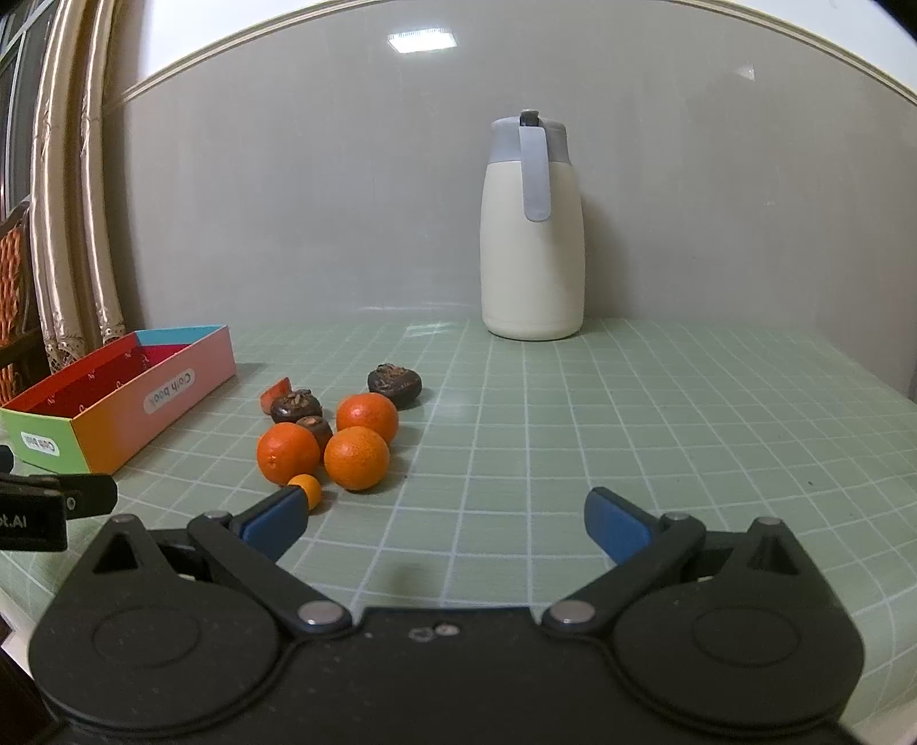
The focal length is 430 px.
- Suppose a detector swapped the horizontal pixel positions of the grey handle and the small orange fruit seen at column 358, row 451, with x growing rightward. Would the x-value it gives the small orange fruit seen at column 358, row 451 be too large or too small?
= too large
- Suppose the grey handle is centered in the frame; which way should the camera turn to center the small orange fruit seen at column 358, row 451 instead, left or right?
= left
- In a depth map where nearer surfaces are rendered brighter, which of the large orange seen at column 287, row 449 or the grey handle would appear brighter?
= the large orange
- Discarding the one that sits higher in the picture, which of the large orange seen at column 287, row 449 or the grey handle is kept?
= the large orange
